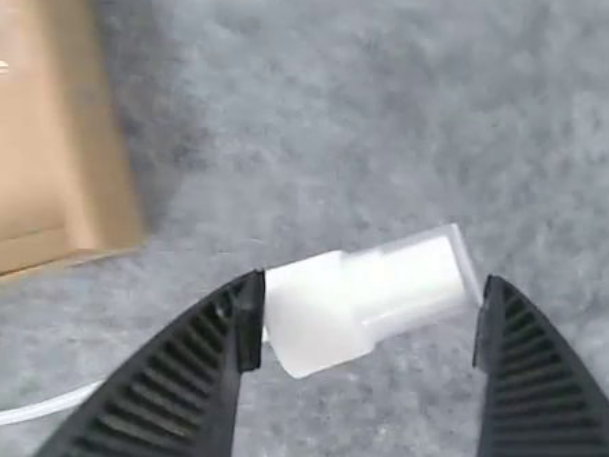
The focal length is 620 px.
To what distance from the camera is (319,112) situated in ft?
0.703

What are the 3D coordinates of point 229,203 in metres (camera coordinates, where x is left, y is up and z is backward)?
(0.026, 0.009, -0.216)

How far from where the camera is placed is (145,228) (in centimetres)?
21.9

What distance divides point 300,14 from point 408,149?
0.198 feet

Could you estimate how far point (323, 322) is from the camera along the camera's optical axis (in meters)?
0.137

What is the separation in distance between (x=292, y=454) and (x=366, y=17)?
0.503ft

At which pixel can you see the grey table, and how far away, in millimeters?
[550, 43], 209 millimeters

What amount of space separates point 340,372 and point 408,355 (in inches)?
0.94

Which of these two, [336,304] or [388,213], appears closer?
[336,304]

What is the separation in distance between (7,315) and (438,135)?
160mm

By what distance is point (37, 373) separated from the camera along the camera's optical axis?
0.728 feet

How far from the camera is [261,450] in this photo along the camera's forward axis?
21.9 centimetres

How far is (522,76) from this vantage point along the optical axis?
0.690 ft

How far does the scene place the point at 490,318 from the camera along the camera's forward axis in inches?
4.67

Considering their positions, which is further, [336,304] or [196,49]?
[196,49]

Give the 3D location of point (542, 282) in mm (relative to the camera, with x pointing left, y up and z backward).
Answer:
(-82, -19, -212)

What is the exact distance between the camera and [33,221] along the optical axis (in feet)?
0.774
